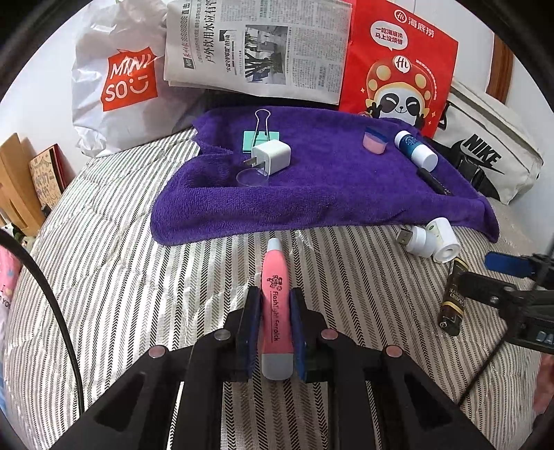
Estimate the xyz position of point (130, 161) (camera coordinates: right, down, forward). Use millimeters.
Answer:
(-201, -111, 233)

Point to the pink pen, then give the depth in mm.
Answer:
(276, 311), 110 mm

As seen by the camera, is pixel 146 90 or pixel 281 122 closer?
pixel 146 90

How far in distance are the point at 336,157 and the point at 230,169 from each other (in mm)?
131

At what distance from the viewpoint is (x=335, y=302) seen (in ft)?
0.42

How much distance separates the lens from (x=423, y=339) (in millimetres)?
107

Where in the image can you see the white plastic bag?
(117, 82)

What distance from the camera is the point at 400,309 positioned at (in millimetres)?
123

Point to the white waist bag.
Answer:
(485, 152)

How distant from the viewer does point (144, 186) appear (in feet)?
0.64

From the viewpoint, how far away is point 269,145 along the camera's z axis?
0.19 m

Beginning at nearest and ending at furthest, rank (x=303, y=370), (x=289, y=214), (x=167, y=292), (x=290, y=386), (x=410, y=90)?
(x=303, y=370), (x=290, y=386), (x=167, y=292), (x=289, y=214), (x=410, y=90)

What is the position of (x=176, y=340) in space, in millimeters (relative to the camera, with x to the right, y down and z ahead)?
(-57, 59, 105)

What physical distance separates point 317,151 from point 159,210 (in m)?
0.19

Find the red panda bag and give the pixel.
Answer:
[398, 65]

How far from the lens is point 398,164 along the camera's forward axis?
0.25 m

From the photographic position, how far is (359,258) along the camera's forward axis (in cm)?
15.0

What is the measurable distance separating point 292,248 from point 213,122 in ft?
0.61

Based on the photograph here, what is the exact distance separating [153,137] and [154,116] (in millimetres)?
40

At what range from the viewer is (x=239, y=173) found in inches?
7.63

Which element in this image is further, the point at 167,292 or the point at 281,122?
the point at 281,122
